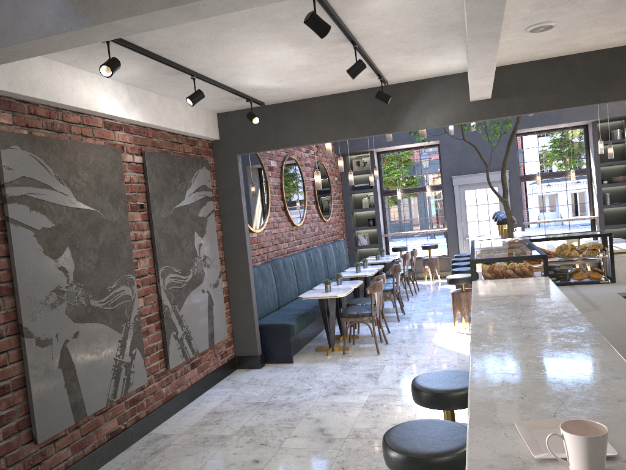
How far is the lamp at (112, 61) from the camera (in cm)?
343.0
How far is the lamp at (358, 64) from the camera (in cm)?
408.9
